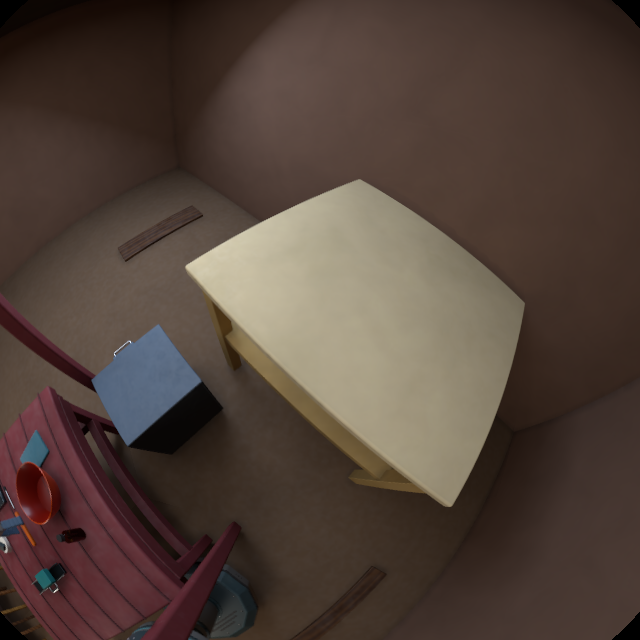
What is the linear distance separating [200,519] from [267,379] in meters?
0.926

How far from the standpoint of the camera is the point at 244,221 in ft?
7.271

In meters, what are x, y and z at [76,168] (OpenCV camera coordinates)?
(-2.537, -1.578, 1.527)

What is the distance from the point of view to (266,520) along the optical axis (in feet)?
3.571

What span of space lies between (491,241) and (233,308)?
1177 millimetres

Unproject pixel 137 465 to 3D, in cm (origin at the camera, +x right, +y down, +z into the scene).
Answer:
(-104.7, 83.5, 107.6)

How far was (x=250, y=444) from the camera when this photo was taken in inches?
51.24

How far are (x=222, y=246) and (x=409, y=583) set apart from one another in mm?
2060

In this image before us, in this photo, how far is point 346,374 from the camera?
0.682m

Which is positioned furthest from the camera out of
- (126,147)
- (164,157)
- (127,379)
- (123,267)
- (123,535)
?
(164,157)

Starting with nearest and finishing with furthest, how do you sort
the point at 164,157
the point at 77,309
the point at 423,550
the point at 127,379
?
the point at 127,379 < the point at 423,550 < the point at 77,309 < the point at 164,157

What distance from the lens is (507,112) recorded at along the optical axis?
611mm

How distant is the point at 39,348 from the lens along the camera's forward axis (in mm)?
516

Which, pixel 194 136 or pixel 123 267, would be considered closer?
pixel 123 267

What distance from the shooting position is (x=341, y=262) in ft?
2.937

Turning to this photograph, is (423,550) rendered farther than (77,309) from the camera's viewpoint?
No

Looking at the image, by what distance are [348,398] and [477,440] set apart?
0.435 metres

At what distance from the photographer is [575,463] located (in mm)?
784

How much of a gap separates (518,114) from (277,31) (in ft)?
4.688

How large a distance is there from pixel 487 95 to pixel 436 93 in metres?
0.231

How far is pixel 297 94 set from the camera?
115.9 cm

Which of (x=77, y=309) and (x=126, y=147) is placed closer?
(x=77, y=309)

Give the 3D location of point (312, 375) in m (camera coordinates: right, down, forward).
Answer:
(-0.019, 0.143, 0.664)
